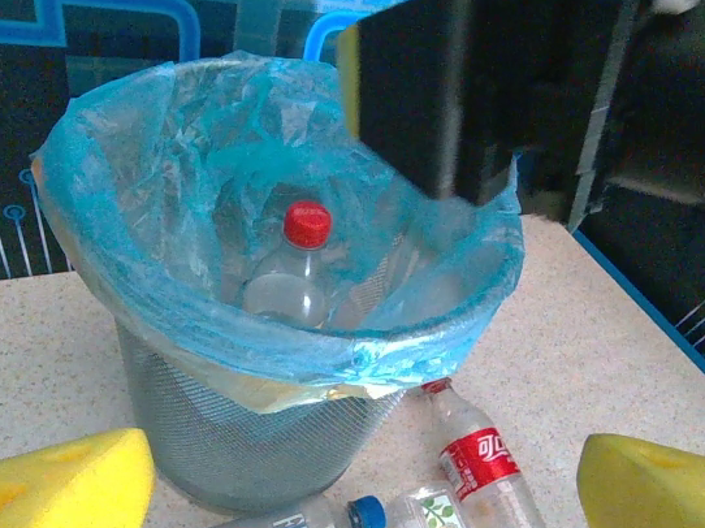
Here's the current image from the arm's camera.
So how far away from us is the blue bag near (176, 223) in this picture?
~34.4cm
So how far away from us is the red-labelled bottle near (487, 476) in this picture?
~44.0cm
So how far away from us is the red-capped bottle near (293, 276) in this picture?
~35.6cm
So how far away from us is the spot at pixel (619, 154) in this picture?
~14.0cm
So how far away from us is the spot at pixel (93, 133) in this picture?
~26.4cm
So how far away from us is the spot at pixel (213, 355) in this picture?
~21.6cm
